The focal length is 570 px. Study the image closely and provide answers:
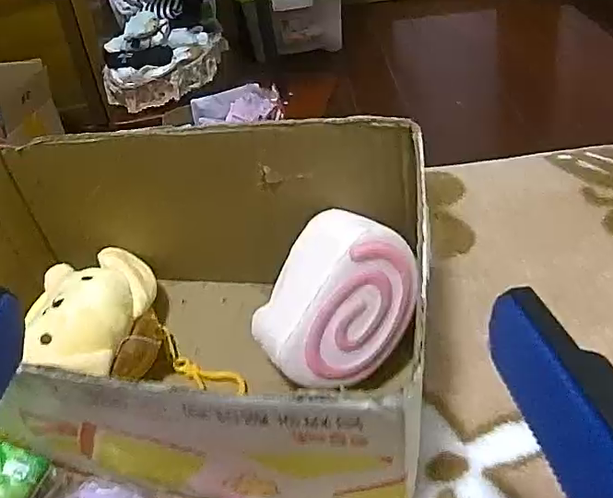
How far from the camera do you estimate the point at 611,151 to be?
38.0 cm

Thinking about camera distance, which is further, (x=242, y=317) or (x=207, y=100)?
(x=207, y=100)

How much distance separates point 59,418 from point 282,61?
4.819 feet

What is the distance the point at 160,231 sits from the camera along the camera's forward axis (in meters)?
0.32

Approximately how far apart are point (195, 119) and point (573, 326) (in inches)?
40.18

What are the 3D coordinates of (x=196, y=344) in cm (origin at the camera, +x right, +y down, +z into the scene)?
(-6.0, 5.5, 31.5)

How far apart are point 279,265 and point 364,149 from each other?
9.3 cm

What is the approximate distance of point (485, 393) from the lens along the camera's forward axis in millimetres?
264

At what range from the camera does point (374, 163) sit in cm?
26.8

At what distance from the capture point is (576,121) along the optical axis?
48.46 inches

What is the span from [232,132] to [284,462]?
0.512 feet

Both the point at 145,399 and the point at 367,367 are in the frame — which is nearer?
the point at 145,399

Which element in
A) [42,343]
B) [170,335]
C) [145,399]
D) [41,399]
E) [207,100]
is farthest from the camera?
[207,100]

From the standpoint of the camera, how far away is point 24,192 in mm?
319

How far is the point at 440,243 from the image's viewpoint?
342mm

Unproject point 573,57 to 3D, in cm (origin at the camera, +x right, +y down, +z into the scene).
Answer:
(77.8, -50.7, 143.4)

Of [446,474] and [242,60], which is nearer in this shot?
[446,474]

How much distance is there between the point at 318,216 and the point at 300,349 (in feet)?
0.25

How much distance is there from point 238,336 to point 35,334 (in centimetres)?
11.1

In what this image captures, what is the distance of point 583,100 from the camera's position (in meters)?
1.28

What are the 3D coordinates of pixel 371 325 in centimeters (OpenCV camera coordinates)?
(2.9, 3.4, 25.3)

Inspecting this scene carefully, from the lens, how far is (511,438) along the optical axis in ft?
0.80

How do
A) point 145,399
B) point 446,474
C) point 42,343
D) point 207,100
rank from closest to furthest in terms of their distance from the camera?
point 145,399 → point 446,474 → point 42,343 → point 207,100
